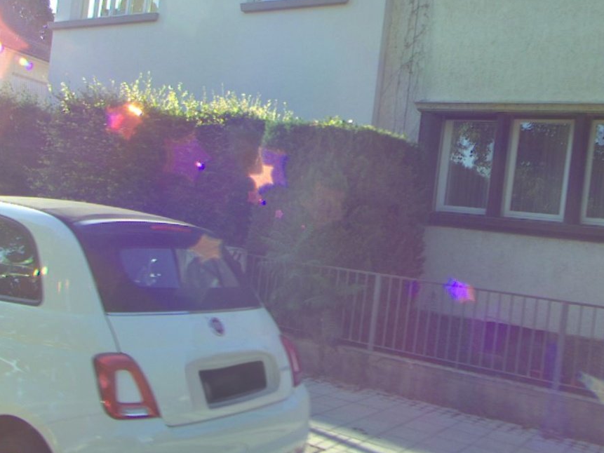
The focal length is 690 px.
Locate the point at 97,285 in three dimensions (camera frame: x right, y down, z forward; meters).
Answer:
(-0.87, 0.24, 2.99)

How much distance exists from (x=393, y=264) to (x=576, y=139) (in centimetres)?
256

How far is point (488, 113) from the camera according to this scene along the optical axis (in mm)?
8537

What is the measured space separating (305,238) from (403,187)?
4.36ft

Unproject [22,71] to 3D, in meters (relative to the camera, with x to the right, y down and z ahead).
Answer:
(-11.21, -5.99, 28.42)

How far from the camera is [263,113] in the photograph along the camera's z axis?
371 inches

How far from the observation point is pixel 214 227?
901 cm

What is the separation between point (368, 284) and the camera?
7261 millimetres

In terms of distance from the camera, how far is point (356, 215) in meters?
7.21

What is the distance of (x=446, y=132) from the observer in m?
9.00

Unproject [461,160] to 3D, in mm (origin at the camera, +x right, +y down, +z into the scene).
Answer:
(2242, -895, 9670)

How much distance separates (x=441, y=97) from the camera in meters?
8.84

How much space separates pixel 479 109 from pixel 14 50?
23847 mm

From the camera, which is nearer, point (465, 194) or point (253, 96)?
point (465, 194)

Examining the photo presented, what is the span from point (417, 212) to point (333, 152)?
1521 millimetres

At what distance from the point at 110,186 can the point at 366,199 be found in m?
3.72

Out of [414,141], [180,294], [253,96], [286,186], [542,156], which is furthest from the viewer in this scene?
[253,96]

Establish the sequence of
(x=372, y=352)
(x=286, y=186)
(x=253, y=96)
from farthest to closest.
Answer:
(x=253, y=96), (x=286, y=186), (x=372, y=352)

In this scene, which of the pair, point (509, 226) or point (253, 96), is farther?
point (253, 96)

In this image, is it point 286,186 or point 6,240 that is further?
point 286,186

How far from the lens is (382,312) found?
7.59 metres

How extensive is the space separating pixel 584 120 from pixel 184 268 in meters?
6.09

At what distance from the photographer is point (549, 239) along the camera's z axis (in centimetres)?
799
